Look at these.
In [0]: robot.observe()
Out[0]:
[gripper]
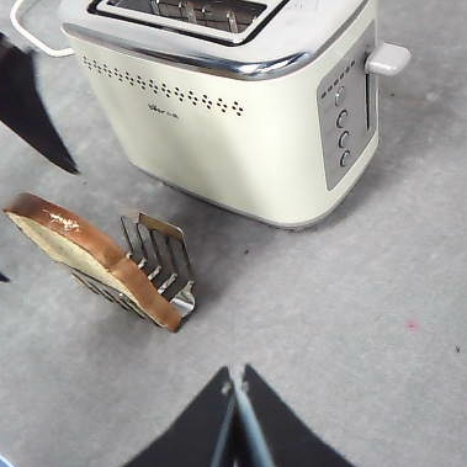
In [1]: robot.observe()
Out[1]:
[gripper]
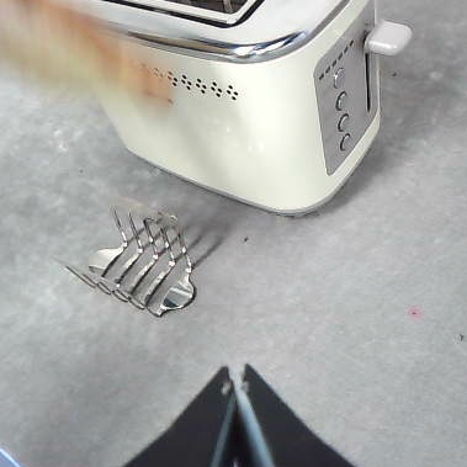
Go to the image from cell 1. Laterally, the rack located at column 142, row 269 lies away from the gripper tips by 9 cm left.
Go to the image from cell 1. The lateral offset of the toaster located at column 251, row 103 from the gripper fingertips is 1 cm right.
